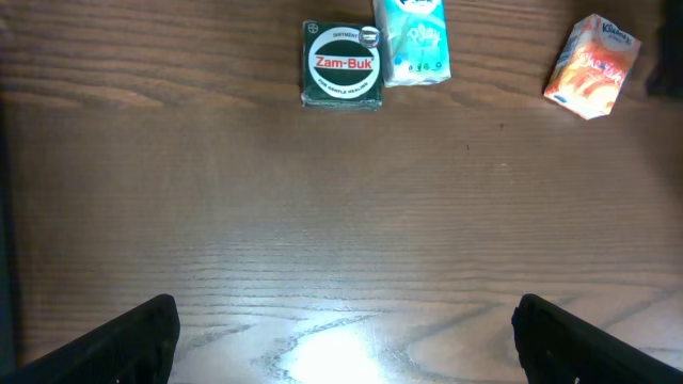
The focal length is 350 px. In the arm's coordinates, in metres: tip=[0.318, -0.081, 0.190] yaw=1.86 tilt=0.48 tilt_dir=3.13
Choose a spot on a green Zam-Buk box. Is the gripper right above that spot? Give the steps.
Green Zam-Buk box: at (343, 70)
Spot straight below the gripper: (306, 232)
Error right in the image ≈ 0.026 m
Error up in the image ≈ 0.129 m
Image right, in the arm's axes = (cos(yaw), sin(yaw)) = (cos(1.86), sin(1.86)) = (-0.285, 0.958)
Image up, in the arm's axes = (-sin(yaw), cos(yaw)) = (-0.958, -0.285)
Move = error right × image right + error up × image up = 0.026 × (-0.285, 0.958) + 0.129 × (-0.958, -0.285) = (-0.131, -0.012) m
Goal = tip + move = (0.318, -0.081) + (-0.131, -0.012) = (0.187, -0.093) m
Length of the move = √((-0.131)² + (-0.012)²) = 0.132 m
Lined up (within 0.02 m)? 0.132 ≥ 0.02, so no
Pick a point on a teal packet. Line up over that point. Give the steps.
Teal packet: at (411, 19)
Spot straight below the gripper: (306, 232)
Error right in the image ≈ 0.077 m
Error up in the image ≈ 0.168 m
Image right, in the arm's axes = (cos(yaw), sin(yaw)) = (cos(1.86), sin(1.86)) = (-0.285, 0.958)
Image up, in the arm's axes = (-sin(yaw), cos(yaw)) = (-0.958, -0.285)
Move = error right × image right + error up × image up = 0.077 × (-0.285, 0.958) + 0.168 × (-0.958, -0.285) = (-0.183, 0.026) m
Goal = tip + move = (0.318, -0.081) + (-0.183, 0.026) = (0.135, -0.055) m
Length of the move = √((-0.183)² + 0.026²) = 0.185 m
Lined up before the move (within 0.02 m)? 0.185 ≥ 0.02, so no
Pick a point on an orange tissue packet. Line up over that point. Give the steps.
Orange tissue packet: at (599, 54)
Spot straight below the gripper: (306, 232)
Error right in the image ≈ 0.246 m
Error up in the image ≈ 0.154 m
Image right, in the arm's axes = (cos(yaw), sin(yaw)) = (cos(1.86), sin(1.86)) = (-0.285, 0.958)
Image up, in the arm's axes = (-sin(yaw), cos(yaw)) = (-0.958, -0.285)
Move = error right × image right + error up × image up = 0.246 × (-0.285, 0.958) + 0.154 × (-0.958, -0.285) = (-0.218, 0.192) m
Goal = tip + move = (0.318, -0.081) + (-0.218, 0.192) = (0.100, 0.111) m
Length of the move = √((-0.218)² + 0.192²) = 0.290 m
Lined up before the move (within 0.02 m)? 0.290 ≥ 0.02, so no
